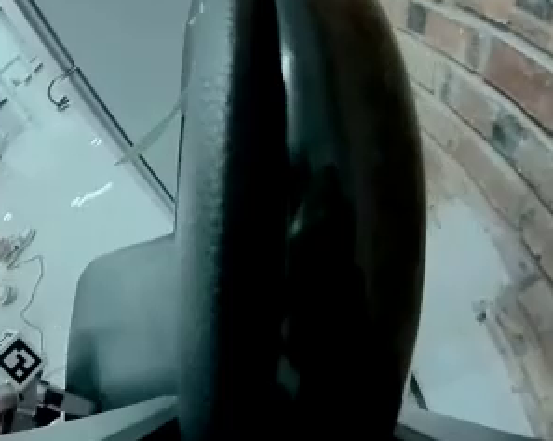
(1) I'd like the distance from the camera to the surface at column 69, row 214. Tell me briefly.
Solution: The distance between the lens and the surface at column 69, row 214 is 1344 millimetres.
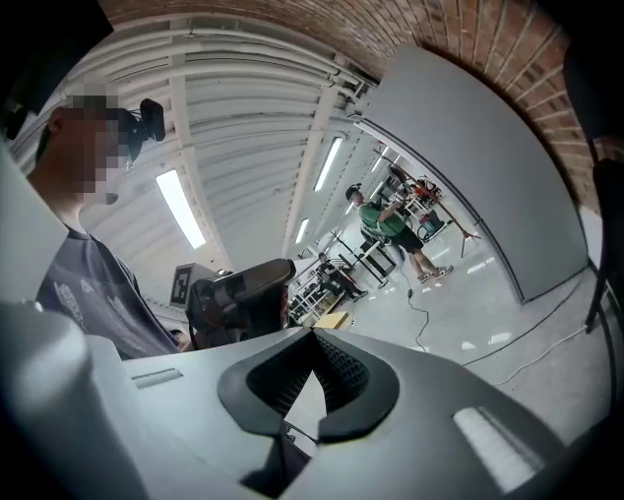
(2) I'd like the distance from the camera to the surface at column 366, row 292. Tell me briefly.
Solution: The distance between the lens and the surface at column 366, row 292 is 3422 millimetres.
